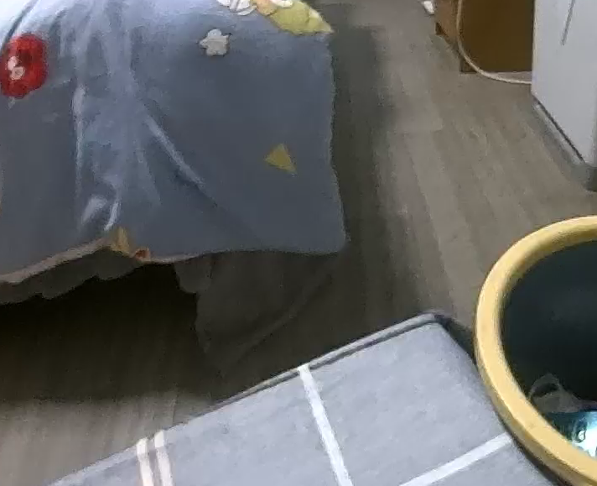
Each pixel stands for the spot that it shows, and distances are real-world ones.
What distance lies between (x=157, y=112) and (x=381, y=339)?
1.063 feet

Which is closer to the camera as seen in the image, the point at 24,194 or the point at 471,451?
the point at 471,451

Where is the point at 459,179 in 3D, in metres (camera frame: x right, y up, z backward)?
(0.293, 0.125, -0.930)

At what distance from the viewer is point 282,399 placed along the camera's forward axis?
13.57 inches

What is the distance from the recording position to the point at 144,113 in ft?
1.66

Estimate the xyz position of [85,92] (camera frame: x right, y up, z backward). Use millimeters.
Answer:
(-236, 168, -513)

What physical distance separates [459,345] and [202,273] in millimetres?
348

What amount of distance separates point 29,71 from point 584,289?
619 mm

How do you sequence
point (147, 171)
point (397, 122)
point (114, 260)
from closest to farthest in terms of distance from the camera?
point (147, 171) < point (114, 260) < point (397, 122)

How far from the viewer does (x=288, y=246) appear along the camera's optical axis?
0.58 m

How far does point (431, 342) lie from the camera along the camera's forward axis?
35.1 centimetres

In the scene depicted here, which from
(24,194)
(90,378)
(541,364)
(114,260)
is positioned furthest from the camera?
(90,378)

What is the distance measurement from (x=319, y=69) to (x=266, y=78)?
0.168 feet

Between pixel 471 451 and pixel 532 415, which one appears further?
pixel 471 451

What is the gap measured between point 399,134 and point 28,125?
790 mm

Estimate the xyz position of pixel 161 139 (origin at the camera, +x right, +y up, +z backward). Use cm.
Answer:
(-14.3, 10.8, -51.4)

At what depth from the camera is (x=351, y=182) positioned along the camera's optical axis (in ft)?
3.23

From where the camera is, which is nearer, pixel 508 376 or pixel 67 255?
pixel 508 376

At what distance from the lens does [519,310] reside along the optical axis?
0.36 m

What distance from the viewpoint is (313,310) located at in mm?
736

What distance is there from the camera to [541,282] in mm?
372

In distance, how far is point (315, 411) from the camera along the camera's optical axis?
33.1 centimetres

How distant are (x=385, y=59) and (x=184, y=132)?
119.8cm
